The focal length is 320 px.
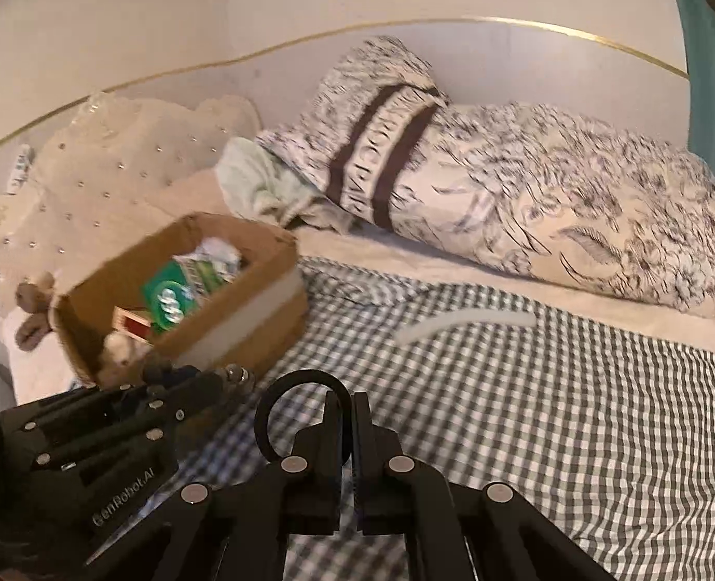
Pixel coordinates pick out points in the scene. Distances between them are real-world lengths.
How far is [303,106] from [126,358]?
4.605ft

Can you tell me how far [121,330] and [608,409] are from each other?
612 millimetres

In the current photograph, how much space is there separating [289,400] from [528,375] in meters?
0.280

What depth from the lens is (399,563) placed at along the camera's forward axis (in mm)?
184

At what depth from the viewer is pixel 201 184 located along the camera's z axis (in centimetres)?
67.2

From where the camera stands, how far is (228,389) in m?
0.168

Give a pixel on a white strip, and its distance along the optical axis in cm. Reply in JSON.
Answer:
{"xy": [468, 317], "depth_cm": 41.1}

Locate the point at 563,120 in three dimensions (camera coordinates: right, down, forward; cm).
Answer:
(45.7, -38.7, 52.8)

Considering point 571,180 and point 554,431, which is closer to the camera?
point 554,431

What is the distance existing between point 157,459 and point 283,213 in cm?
64.1

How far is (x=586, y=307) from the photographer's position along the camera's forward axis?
1.355 ft

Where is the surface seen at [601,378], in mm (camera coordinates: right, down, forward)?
(307, 101, 303)

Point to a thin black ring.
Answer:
(263, 416)

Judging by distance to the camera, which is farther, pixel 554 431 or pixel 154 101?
pixel 154 101

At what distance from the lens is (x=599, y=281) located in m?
0.406

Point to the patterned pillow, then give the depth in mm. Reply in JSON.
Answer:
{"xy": [579, 219], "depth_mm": 405}

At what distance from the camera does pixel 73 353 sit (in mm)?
232

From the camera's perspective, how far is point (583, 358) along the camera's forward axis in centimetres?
33.7

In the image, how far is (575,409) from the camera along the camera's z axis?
0.277m
